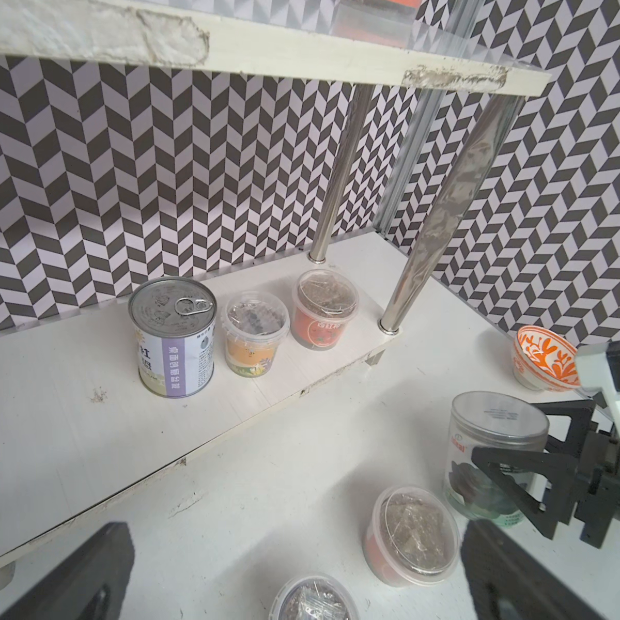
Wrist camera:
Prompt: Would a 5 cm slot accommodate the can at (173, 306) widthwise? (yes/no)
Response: No.

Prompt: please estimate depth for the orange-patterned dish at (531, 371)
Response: 51.4 cm.

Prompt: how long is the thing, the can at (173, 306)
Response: 10.9 cm.

